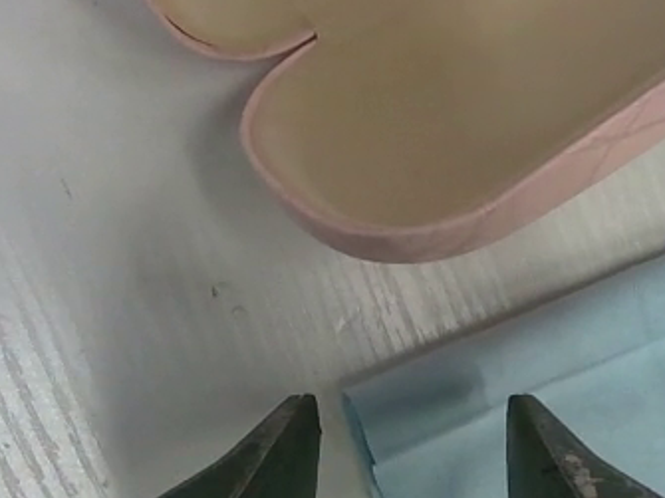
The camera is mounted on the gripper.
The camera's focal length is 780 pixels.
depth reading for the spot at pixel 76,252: 147 millimetres.
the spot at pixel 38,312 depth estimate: 145 millimetres.
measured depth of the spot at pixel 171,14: 133 millimetres.
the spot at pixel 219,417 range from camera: 151 millimetres.
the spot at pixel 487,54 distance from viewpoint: 155 millimetres.
